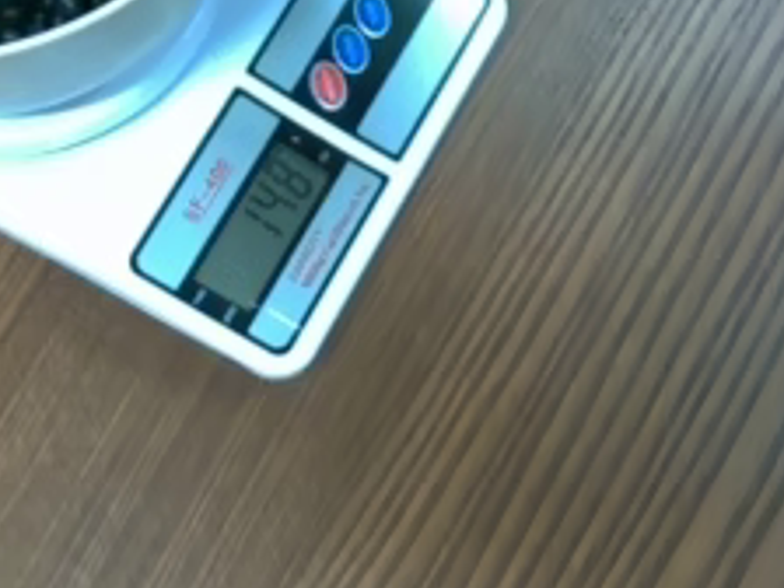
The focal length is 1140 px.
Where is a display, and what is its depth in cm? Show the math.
Location: (239, 264)
Opposite edges: (221, 297), (306, 156)
Size in the image = sqrt((306 - 221)^2 + (297 - 156)^2) = 165 px
Real size: about 5.2 cm
Distance from the camera = focal length * real size / size in the image = 1140 * 5.2 / 165 = 35.9 cm
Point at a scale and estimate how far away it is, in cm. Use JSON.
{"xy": [208, 183], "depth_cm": 34.6}
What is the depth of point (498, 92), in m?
0.38
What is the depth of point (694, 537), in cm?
35.8
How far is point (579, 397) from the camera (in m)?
0.36
